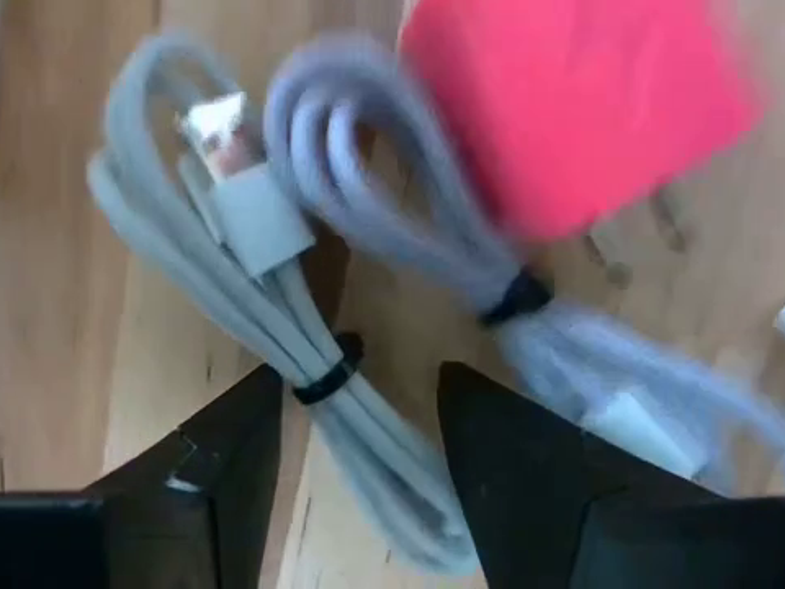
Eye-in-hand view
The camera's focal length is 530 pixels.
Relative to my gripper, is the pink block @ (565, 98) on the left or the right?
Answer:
The pink block @ (565, 98)? right.
